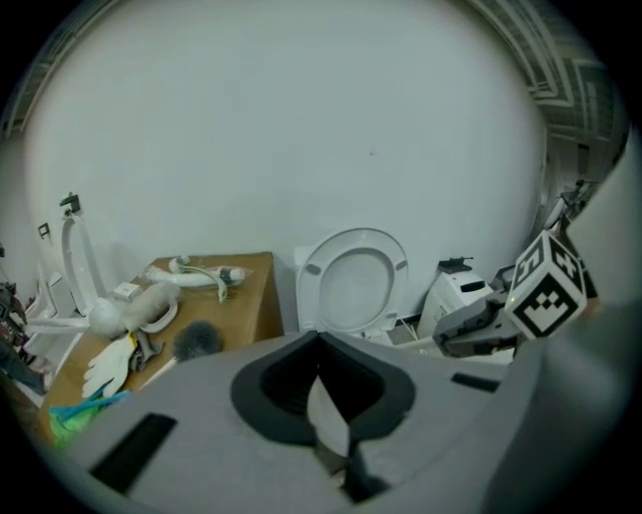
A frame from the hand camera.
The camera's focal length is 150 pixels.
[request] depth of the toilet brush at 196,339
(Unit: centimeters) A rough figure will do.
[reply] I'd say 19 cm.
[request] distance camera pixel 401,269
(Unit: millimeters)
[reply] Maybe 429 mm.
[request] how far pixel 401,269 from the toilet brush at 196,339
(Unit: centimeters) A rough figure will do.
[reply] Looks like 52 cm.
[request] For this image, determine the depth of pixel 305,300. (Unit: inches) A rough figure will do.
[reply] Estimated at 16 in.
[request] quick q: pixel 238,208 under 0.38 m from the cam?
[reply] no
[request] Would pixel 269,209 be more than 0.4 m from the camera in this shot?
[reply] yes
